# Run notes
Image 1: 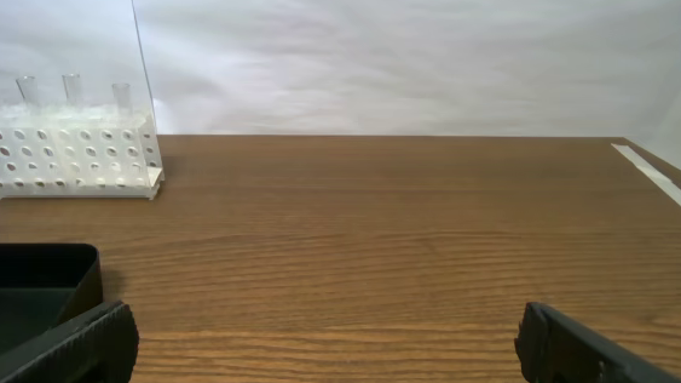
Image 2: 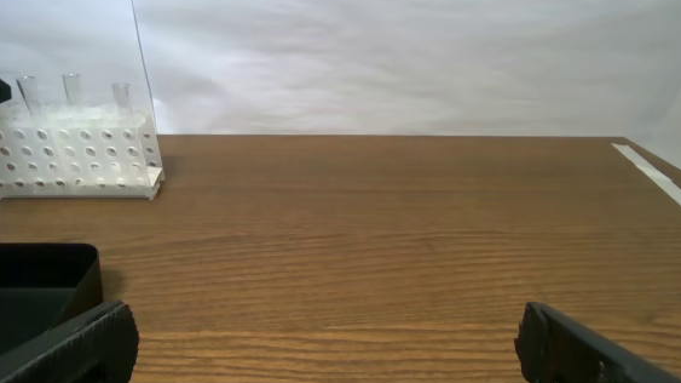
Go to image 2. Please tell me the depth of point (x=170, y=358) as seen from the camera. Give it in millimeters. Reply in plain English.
273 mm, roughly.
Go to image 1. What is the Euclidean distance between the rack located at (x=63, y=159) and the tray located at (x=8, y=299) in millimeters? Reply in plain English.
The distance is about 171 mm.
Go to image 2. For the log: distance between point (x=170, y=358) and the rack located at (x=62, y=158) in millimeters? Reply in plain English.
Just about 283 mm.
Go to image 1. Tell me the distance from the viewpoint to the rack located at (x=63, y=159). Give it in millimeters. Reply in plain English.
Around 423 mm.
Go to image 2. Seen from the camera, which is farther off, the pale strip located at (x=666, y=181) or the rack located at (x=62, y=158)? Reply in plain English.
I'd go with the pale strip.
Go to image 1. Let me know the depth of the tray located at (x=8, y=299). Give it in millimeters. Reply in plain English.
That's 308 mm.
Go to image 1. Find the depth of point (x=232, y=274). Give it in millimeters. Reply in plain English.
Roughly 351 mm.
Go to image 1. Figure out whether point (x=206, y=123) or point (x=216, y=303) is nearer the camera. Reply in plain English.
Point (x=216, y=303) is closer.
